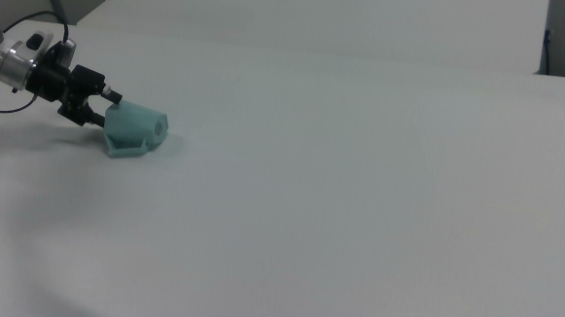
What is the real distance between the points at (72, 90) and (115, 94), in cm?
8.4
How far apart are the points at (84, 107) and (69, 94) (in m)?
0.061
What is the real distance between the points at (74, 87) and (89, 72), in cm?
4.5
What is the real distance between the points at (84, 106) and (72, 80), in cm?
8.3
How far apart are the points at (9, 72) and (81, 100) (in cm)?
14.3
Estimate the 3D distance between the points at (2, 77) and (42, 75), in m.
0.074
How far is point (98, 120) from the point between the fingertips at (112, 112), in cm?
4.7
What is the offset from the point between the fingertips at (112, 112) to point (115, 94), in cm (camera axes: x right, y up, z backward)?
1.5, 3.6, 4.0
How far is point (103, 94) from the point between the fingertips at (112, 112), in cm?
5.7
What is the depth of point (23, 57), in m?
1.122
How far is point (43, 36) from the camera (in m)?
1.132
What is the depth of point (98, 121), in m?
1.216
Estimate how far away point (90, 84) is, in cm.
112.6
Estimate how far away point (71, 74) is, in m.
1.121
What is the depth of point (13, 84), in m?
1.134
